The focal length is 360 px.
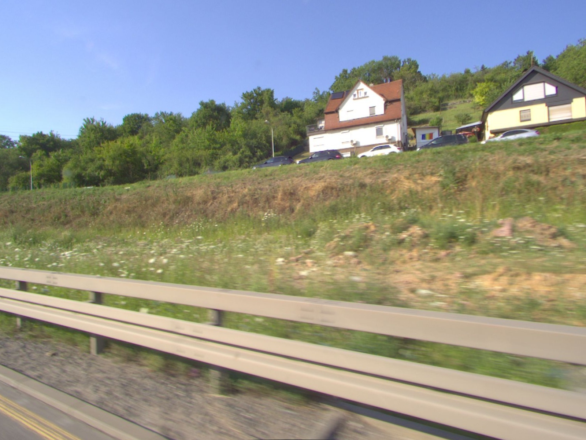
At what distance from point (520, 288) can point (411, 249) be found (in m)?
4.09

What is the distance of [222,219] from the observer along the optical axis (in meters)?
25.1

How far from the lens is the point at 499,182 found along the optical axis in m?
19.6

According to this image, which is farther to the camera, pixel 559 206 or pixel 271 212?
pixel 271 212

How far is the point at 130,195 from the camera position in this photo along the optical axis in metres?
32.3

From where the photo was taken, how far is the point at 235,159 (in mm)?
57074

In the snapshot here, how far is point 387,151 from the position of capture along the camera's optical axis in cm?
3216

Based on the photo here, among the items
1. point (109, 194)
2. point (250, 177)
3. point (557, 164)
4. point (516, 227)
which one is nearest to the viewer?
point (516, 227)

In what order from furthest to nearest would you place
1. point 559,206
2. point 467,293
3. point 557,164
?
1. point 557,164
2. point 559,206
3. point 467,293

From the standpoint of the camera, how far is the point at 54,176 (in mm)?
62969

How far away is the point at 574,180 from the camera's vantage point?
18056 mm

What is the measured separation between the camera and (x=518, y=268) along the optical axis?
696 cm

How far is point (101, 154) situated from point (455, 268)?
7486cm

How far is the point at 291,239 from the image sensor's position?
17558mm

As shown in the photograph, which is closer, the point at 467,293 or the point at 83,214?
the point at 467,293

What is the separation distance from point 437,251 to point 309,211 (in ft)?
45.3

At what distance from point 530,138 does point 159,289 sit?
26587mm

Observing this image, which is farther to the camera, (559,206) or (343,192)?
(343,192)

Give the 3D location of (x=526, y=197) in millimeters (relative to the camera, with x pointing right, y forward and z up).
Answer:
(10979, 17001, 988)

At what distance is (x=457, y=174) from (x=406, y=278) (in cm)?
1516

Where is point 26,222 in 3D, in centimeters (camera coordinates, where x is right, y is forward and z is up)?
(-2413, 3239, -22)

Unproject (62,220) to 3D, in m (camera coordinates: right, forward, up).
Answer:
(-19.99, 30.95, -0.10)

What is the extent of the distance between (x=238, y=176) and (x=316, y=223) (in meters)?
14.0
